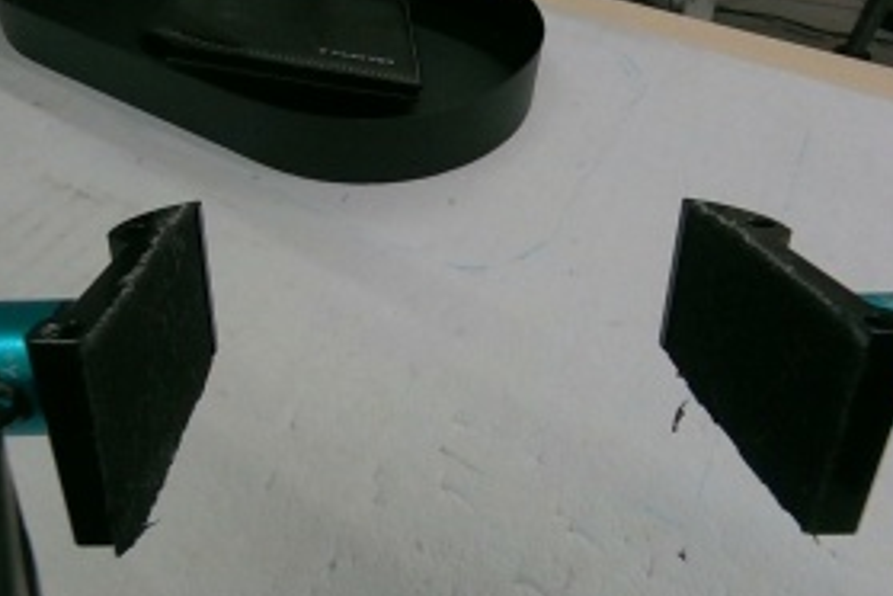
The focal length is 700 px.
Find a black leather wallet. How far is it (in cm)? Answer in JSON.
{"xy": [321, 36], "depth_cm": 29.6}
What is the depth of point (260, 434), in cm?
19.4
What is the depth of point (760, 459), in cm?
9.1
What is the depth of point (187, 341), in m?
0.104
